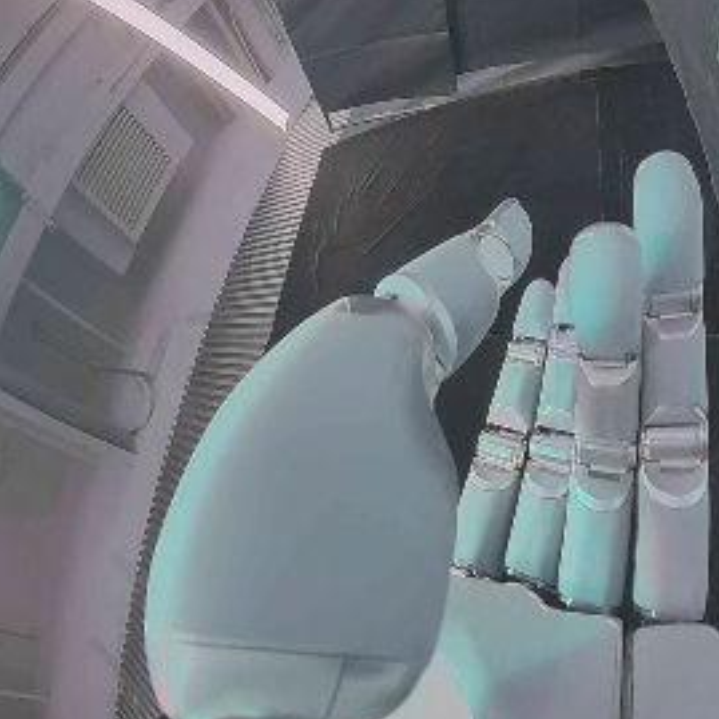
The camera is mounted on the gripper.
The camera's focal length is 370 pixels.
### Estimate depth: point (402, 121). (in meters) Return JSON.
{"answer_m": 1.231}

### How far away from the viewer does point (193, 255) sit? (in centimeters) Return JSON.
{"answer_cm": 171.9}

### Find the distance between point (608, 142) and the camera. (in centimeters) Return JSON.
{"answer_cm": 71.9}

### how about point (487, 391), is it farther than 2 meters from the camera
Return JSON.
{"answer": false}

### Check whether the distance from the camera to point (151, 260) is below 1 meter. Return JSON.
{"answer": false}

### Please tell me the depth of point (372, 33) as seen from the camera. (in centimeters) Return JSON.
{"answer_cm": 104.1}

